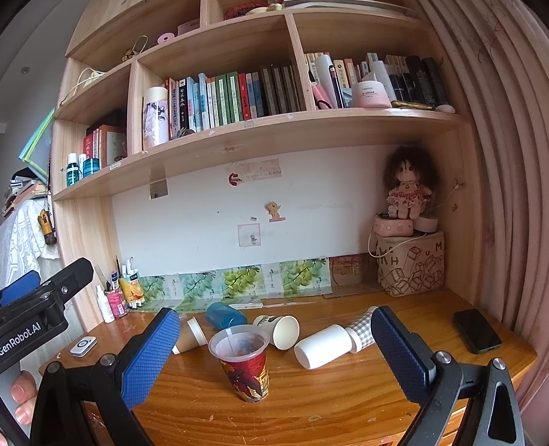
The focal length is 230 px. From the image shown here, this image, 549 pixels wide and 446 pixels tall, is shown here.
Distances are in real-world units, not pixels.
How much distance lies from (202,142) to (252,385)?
1.435 feet

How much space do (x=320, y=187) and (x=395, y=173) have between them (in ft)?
0.770

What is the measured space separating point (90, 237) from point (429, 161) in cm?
112.6

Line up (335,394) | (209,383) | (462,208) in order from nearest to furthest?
(335,394) → (209,383) → (462,208)

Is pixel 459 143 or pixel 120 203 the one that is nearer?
pixel 459 143

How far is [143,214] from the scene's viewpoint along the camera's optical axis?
0.752 metres

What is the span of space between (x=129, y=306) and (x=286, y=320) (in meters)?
0.630

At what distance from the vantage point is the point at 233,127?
39.5cm

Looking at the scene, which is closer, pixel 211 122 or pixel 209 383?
pixel 209 383

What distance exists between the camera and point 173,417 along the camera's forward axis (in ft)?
0.783

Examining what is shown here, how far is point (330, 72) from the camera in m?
0.393

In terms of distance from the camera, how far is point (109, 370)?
53 millimetres

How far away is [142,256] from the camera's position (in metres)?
0.769

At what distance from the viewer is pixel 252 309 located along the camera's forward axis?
24.78 inches

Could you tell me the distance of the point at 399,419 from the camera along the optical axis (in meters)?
0.188

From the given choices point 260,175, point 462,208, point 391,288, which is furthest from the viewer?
point 260,175

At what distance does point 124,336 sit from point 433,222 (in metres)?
0.952

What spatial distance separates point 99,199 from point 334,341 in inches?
35.16

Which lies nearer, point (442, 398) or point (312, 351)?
point (442, 398)

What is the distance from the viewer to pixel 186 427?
22.0 cm

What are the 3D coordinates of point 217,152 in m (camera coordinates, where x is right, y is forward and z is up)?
(-0.137, 0.532, 0.174)

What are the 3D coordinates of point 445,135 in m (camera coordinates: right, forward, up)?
(0.450, 0.456, 0.245)

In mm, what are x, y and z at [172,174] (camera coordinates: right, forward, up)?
(-332, 689, 163)
